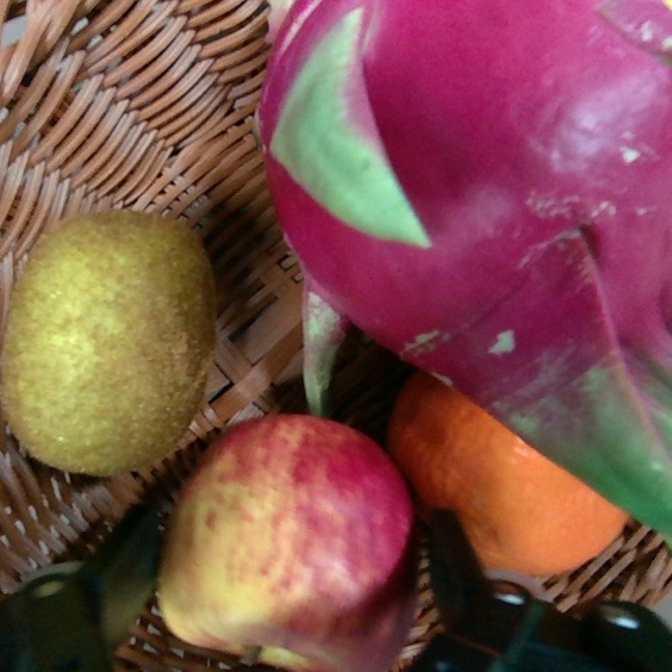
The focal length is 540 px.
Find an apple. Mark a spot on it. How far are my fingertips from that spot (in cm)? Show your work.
Where the fingertips would meet: pixel (295, 547), depth ≈ 16.4 cm
Apple: pixel (289, 567), depth ≈ 12.0 cm
Ahead = object depth - fingertip depth = 12.0 - 16.4 = -4.4 cm
Right of the fingertips ≈ 0.1 cm
Down from the fingertips ≈ -1.2 cm
Total distance = √(ahead² + right² + down²) = √((-4.4)² + 0.1² + (-1.2)²) = 4.6 cm
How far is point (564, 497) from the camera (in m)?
0.14
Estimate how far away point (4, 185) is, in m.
0.13
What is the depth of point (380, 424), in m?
0.20
